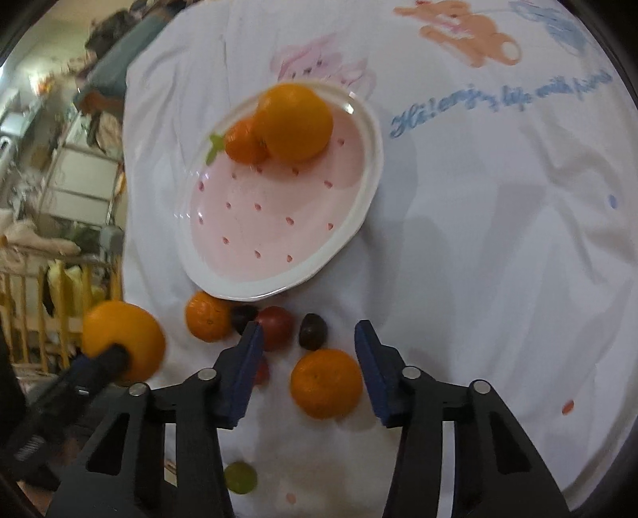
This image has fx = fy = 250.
I'd like the distance from the camera to the spot at 325,237. [inches] Leave out the unit. -> 6.2
Depth to the spot at 134,350, please. [inches] Leave out the unit. -> 4.4
Find the depth of the spot at 356,401. [inches] Leave out the unit. -> 5.1
